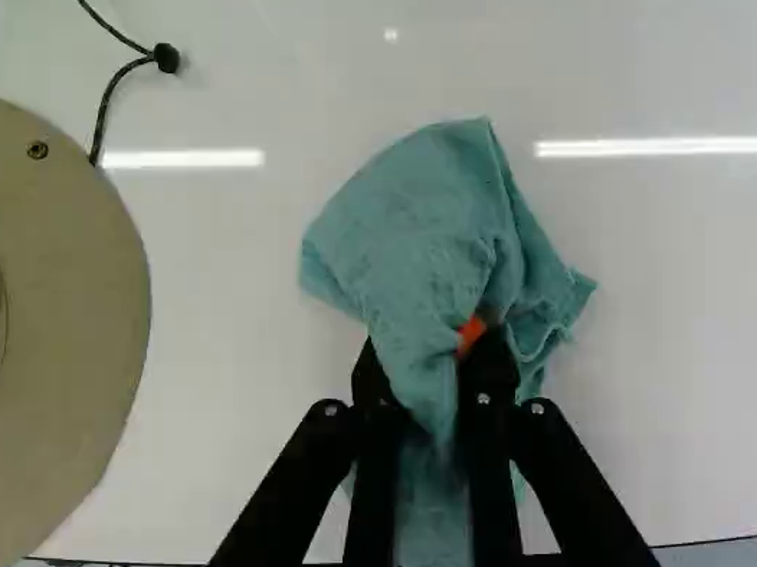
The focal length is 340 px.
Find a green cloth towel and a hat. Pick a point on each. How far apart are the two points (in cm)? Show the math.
Green cloth towel: at (432, 241), depth ~ 12.3 cm
Hat: at (51, 256), depth ~ 21.3 cm
Gap across the image ~ 24.1 cm
Depth gap = 21.3 - 12.3 = 9.0 cm
Straight-line distance = sqrt(gap across the image**2 + depth gap**2) = sqrt(24.1**2 + 9.0**2) = 25.7 cm
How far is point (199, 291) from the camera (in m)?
0.216
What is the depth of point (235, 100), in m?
0.232
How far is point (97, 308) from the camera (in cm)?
21.1
